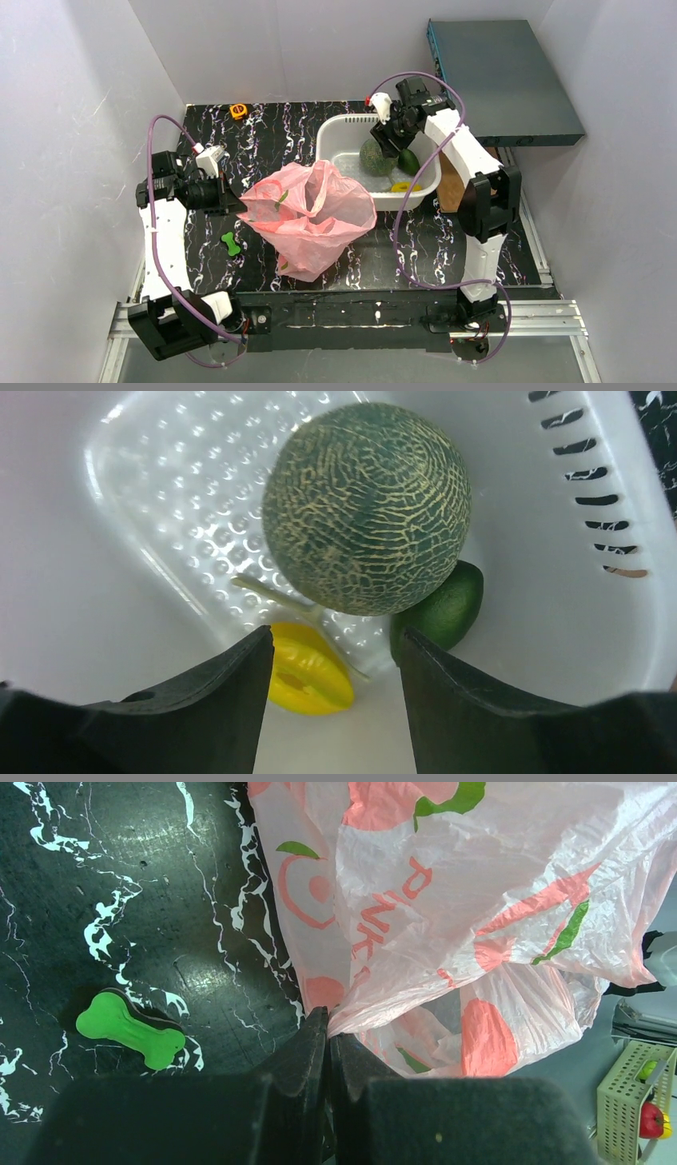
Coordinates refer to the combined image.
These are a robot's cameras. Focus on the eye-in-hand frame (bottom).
**What is the true 3D distance from the spot at (358, 1049) to the spot at (33, 1103) in centimetres?**
28.1

**Distance of the spot at (617, 1081) relative to the small green bone toy @ (130, 1030) in centimetres?**
99.3

**Depth reading at the small green bone toy @ (130, 1030) in centimetres?**
25.4

**the spot at (617, 1081) or the spot at (434, 1033) nearer to camera**
spot at (434, 1033)

**How much further from the camera does the spot at (33, 1103) appear to be than the spot at (140, 1085) in centimetres?**
21.6

